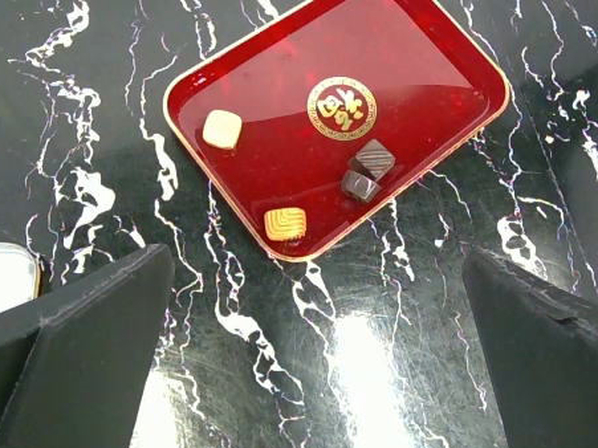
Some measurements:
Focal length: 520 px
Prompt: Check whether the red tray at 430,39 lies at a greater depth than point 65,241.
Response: Yes

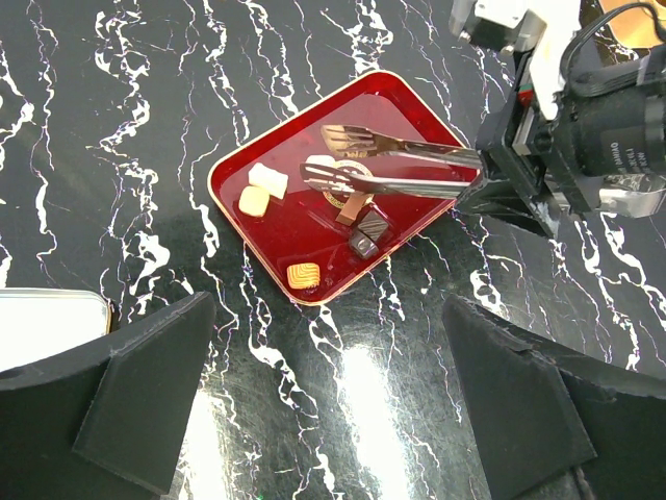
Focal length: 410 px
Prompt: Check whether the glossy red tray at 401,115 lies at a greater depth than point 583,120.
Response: Yes

